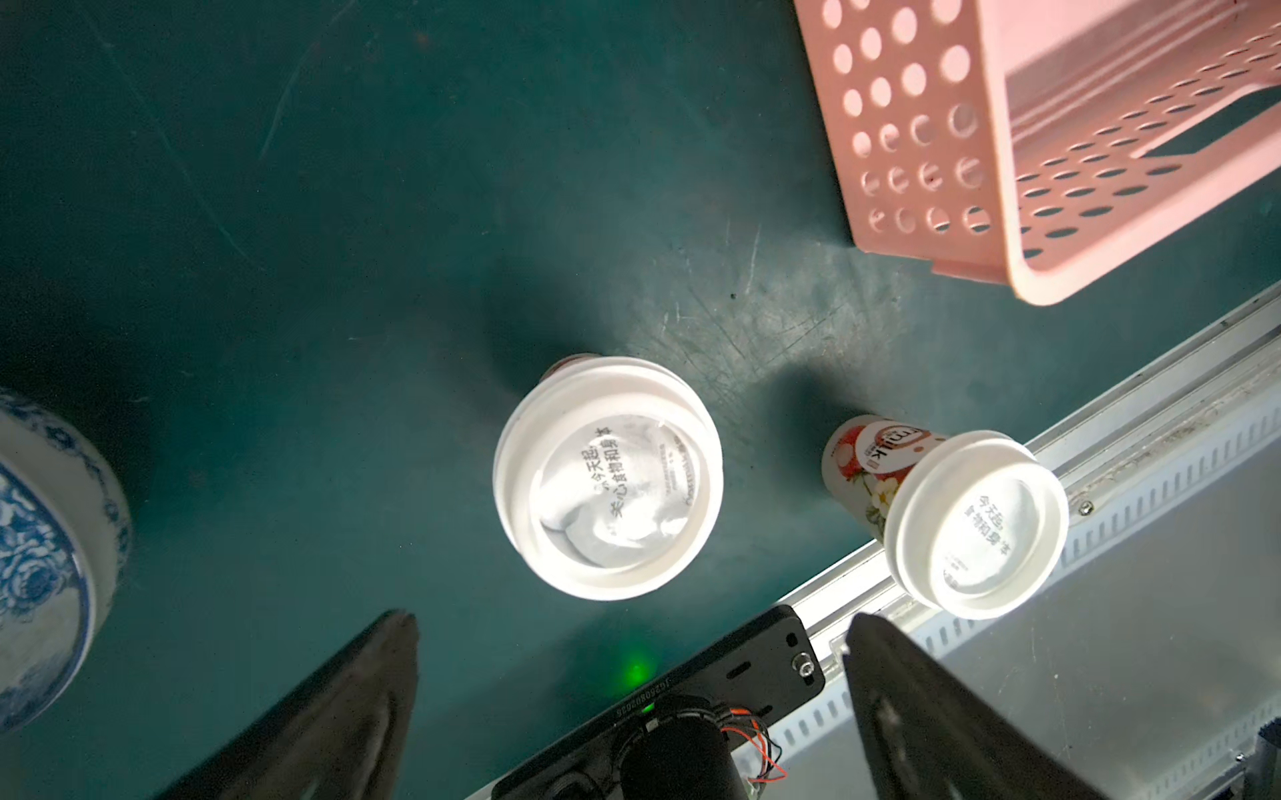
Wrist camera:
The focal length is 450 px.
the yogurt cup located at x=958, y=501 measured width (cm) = 6.3
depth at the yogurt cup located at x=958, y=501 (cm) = 16.1
